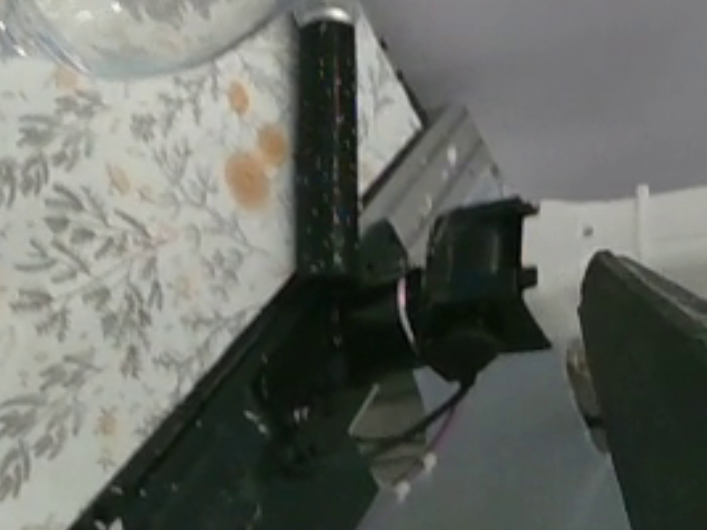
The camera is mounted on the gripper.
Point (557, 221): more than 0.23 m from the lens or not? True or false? True
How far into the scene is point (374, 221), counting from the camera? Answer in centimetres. Approximately 74.8 cm
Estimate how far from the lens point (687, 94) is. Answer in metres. Approximately 0.814 m
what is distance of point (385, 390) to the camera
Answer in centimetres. Approximately 68.4 cm
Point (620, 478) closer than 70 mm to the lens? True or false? False
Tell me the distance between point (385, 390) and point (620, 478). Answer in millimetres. Approximately 546 mm
